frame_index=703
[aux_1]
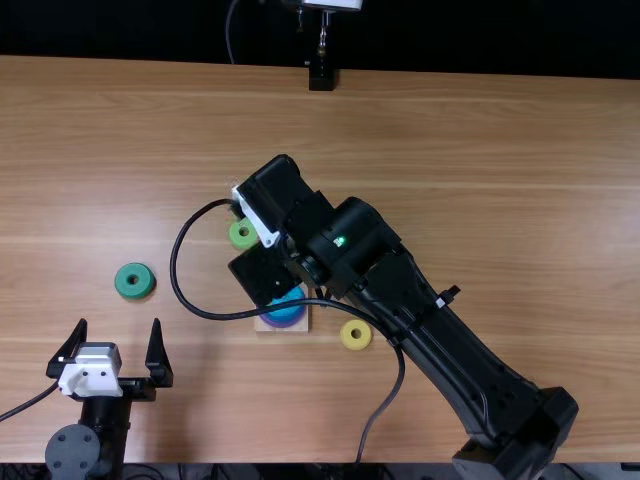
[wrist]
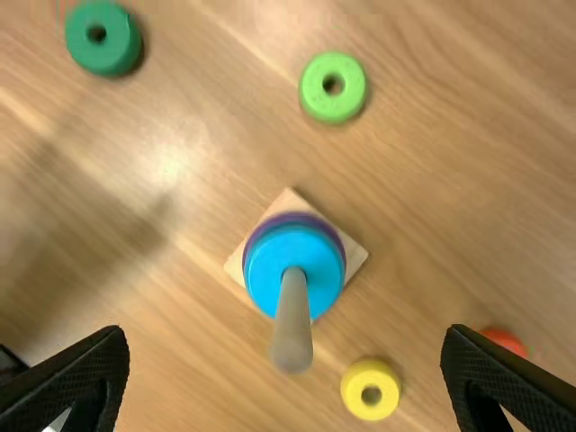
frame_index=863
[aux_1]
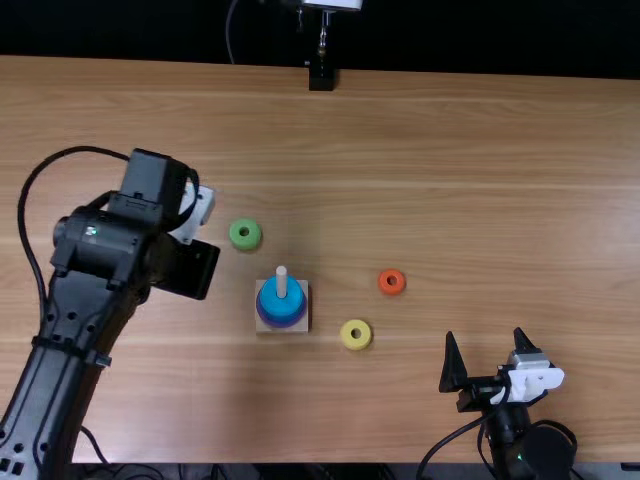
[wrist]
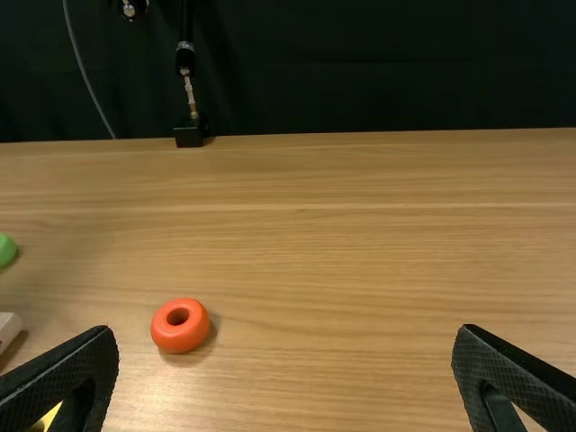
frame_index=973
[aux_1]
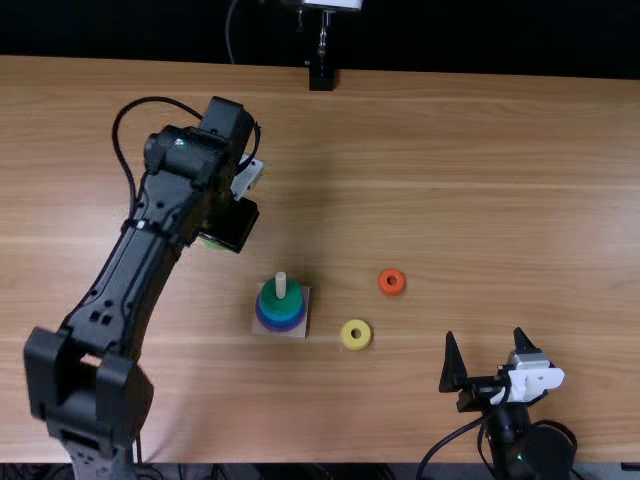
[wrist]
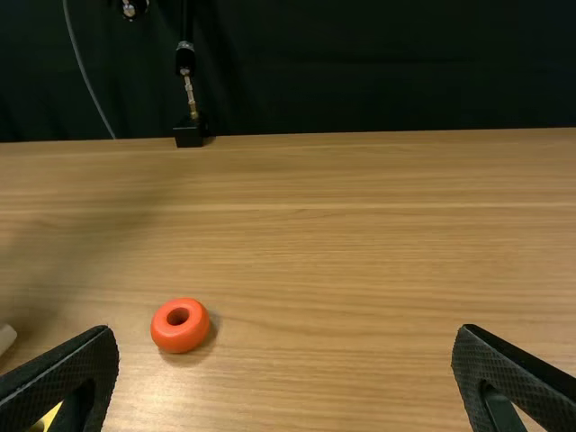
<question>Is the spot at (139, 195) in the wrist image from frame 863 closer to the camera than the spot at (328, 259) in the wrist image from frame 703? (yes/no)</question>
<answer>No</answer>
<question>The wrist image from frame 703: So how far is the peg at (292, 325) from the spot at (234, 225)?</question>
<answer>About 16.7 cm</answer>
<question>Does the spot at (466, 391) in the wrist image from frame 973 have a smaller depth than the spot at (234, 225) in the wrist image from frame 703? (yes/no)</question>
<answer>Yes</answer>
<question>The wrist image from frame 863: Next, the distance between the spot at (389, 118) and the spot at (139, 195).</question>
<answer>About 49.0 cm</answer>
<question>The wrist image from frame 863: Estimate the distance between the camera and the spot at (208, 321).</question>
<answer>About 27.1 cm</answer>
